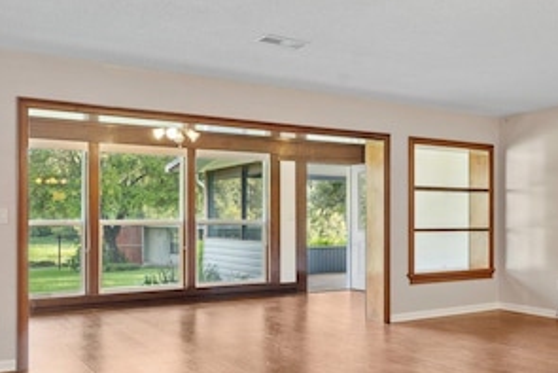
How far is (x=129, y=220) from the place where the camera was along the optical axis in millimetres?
8341

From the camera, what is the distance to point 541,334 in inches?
223

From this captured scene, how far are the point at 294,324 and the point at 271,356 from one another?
1.61 meters

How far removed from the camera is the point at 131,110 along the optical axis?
5.04 metres

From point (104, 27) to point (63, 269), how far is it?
15.8 ft

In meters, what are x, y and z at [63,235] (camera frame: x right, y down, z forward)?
(-3.01, 0.71, 7.94)

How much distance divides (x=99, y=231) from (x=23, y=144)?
11.8 feet

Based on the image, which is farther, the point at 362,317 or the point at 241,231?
the point at 241,231

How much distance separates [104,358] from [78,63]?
2.52 metres

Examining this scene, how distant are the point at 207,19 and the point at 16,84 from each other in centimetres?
179

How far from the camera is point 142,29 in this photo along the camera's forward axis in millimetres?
4053

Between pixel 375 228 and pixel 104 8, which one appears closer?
pixel 104 8

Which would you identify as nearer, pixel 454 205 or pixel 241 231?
pixel 454 205

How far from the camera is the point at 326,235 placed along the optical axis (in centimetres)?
1106

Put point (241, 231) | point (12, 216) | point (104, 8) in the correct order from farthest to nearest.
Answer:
point (241, 231)
point (12, 216)
point (104, 8)

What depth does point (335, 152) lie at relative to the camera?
9.77 metres

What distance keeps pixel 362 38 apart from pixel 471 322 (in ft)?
12.3

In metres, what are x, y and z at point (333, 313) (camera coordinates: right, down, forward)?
(0.72, 1.65, 7.19)

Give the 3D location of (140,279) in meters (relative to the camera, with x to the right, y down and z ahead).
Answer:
(-2.06, 1.41, 8.44)

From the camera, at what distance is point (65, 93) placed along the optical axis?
4763 mm

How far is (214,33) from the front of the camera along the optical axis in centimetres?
412

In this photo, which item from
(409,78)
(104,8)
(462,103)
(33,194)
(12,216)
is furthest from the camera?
(33,194)

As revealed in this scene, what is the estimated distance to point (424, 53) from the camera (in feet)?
15.0
